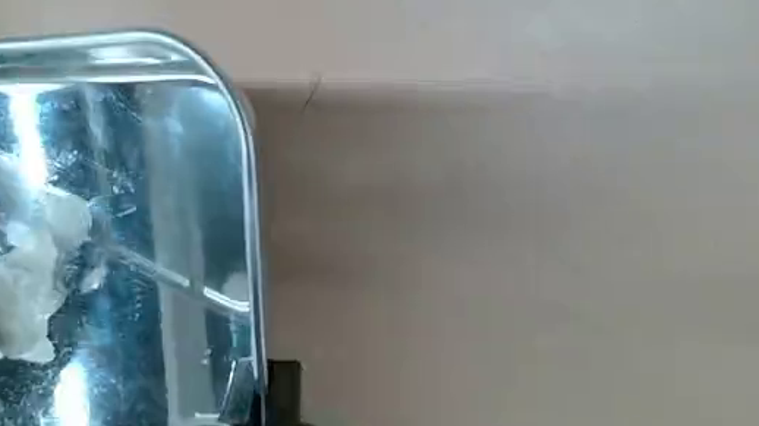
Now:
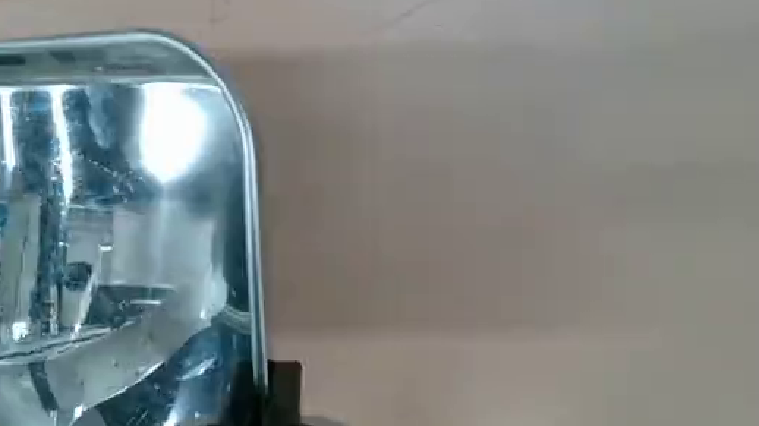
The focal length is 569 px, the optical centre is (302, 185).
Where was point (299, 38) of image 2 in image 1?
hidden
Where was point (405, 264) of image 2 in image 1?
hidden
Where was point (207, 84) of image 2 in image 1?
moved
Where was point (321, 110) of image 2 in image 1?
hidden
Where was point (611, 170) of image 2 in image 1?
[452, 367]
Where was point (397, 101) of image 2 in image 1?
hidden
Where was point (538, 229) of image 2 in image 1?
[360, 419]
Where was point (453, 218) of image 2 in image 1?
hidden
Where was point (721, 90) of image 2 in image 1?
[600, 291]
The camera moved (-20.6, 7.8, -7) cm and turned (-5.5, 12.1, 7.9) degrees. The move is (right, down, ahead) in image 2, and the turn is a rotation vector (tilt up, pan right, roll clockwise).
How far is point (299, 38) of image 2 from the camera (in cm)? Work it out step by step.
Match in image 1: hidden, so can't triangulate
Depth ≈ 39.4 cm
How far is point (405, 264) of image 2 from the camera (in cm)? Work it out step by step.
Match in image 1: hidden, so can't triangulate
Depth ≈ 44.8 cm
